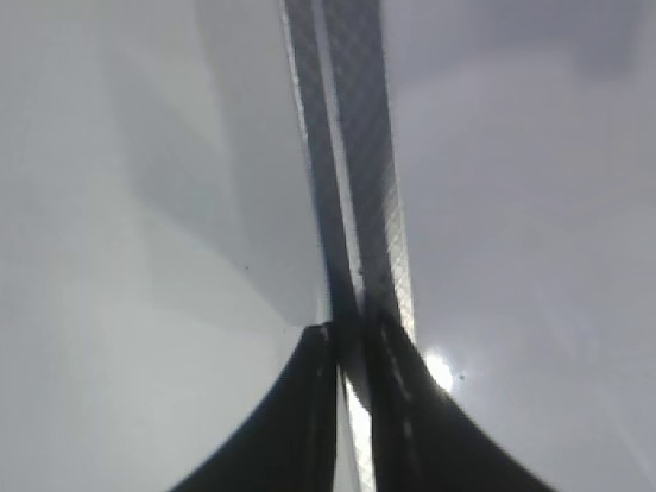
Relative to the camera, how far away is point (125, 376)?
0.446 feet

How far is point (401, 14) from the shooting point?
105 millimetres

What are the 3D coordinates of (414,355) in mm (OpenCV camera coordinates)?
(15, 19, 102)

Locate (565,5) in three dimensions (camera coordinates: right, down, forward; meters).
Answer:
(0.044, -0.045, 0.106)

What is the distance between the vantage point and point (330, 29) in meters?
0.104

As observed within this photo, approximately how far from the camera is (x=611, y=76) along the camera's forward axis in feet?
0.366

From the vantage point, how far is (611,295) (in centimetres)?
13.1

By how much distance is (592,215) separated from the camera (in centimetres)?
12.4

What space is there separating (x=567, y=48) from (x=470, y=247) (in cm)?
4.4

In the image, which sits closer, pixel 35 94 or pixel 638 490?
pixel 35 94

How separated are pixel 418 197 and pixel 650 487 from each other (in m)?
0.106

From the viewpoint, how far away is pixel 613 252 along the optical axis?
0.127 meters

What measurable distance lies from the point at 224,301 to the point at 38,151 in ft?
0.155

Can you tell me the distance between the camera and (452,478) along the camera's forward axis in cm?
7.0

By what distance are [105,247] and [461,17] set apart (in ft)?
0.277

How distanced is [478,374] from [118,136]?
95 mm

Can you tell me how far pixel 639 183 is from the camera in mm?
121

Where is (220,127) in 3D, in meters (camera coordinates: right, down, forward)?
(-0.021, -0.023, 0.114)

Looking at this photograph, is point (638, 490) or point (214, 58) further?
point (638, 490)

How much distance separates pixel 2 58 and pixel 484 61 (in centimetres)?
8.9
